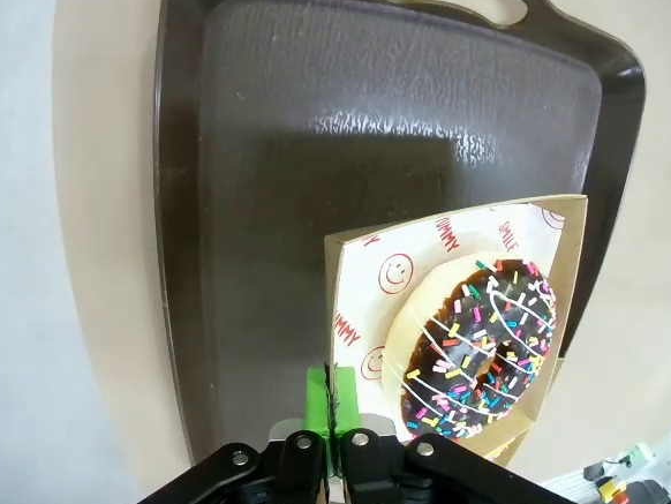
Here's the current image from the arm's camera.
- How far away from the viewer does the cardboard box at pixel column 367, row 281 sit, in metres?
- The cardboard box at pixel column 367, row 281 sits 0.156 metres from the camera.
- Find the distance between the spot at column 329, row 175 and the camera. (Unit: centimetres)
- The camera sees the spot at column 329, row 175 at a depth of 23.3 centimetres.
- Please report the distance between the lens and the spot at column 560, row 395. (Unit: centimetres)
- Measured from the camera, the spot at column 560, row 395 is 37.1 centimetres away.
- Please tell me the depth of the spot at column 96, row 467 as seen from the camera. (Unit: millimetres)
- The spot at column 96, row 467 lies at roughly 364 millimetres from the camera.
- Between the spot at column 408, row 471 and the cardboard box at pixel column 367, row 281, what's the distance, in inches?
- A straight line from the spot at column 408, row 471 to the cardboard box at pixel column 367, row 281 would be 3.1 inches long.
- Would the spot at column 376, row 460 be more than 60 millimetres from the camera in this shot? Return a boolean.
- true
